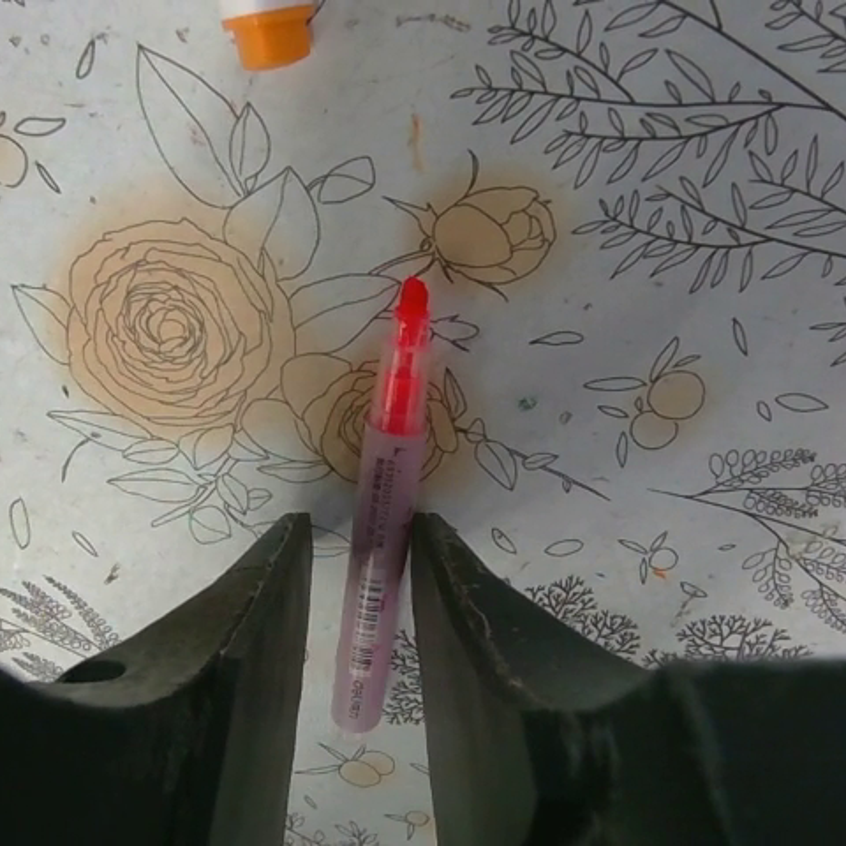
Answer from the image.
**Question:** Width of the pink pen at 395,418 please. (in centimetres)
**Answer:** about 1.1 centimeters

